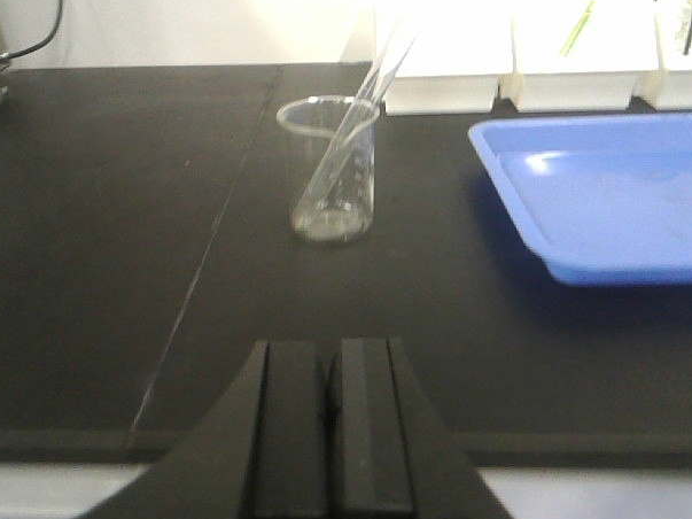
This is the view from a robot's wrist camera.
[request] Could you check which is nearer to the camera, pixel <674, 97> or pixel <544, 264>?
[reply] Pixel <544, 264>
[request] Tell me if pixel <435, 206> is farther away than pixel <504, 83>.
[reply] No
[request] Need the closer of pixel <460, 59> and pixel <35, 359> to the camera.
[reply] Pixel <35, 359>
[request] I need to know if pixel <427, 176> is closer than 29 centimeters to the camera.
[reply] No
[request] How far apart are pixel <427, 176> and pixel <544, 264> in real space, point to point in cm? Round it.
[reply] 17 centimeters
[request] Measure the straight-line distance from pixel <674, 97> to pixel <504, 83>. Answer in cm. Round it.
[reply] 19 centimeters
